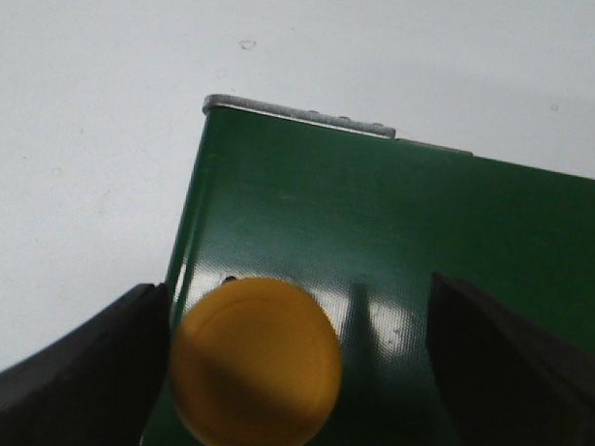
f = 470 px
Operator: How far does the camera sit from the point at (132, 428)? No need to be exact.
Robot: About 10 cm from the camera.
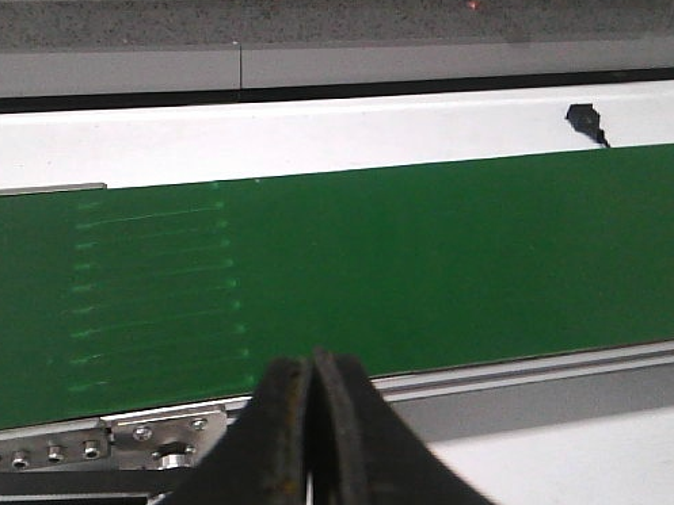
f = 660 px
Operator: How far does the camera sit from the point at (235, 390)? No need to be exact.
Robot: About 30 cm from the camera.
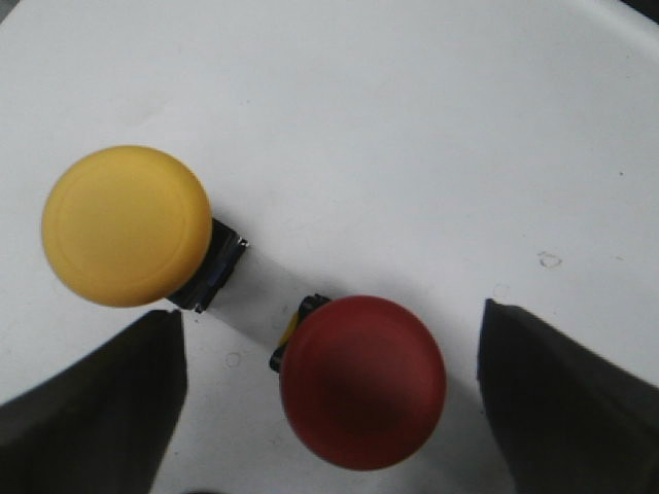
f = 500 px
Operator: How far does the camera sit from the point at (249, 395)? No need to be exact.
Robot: About 19 cm from the camera.
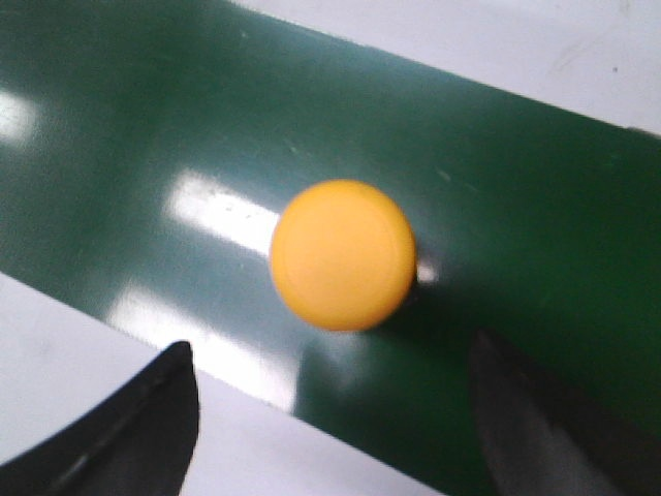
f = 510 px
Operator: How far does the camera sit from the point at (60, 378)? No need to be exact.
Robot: About 29 cm from the camera.
